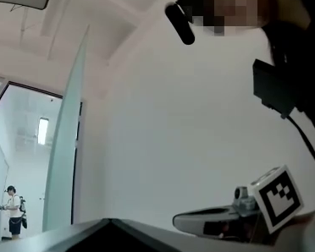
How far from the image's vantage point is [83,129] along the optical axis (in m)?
1.178

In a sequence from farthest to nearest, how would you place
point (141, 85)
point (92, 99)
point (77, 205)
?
point (92, 99) → point (141, 85) → point (77, 205)

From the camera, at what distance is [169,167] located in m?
0.696

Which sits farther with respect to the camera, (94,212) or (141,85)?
(141,85)

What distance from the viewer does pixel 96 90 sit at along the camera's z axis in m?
1.680

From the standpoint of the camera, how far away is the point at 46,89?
42.10 inches

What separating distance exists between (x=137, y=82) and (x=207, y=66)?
0.653m

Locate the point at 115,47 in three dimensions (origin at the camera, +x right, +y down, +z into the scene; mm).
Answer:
(-692, -1542, 2296)

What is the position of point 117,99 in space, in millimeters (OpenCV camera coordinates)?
(-429, -309, 1395)

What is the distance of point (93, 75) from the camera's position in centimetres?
182.8

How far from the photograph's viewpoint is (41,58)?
1.234 meters

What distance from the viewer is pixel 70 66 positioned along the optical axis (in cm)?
155.3

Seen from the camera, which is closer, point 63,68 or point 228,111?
point 228,111

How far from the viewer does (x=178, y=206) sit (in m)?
0.572

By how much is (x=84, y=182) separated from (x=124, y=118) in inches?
27.23

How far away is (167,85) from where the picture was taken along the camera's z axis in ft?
3.135

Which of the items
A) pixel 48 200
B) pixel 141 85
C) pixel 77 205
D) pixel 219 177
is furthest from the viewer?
pixel 141 85

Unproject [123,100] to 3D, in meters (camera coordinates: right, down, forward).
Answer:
(-0.334, -0.271, 1.291)

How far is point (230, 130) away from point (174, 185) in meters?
0.374

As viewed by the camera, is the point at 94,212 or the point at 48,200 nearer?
the point at 48,200

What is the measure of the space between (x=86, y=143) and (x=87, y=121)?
0.949 ft

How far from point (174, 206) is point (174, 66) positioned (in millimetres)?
921

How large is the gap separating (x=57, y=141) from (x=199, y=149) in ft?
1.967
